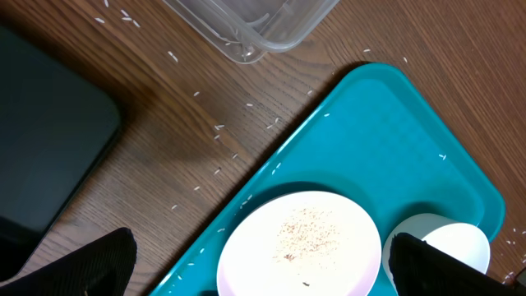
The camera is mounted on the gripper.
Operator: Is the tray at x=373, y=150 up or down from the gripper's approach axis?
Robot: down
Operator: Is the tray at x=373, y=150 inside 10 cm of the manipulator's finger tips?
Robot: no
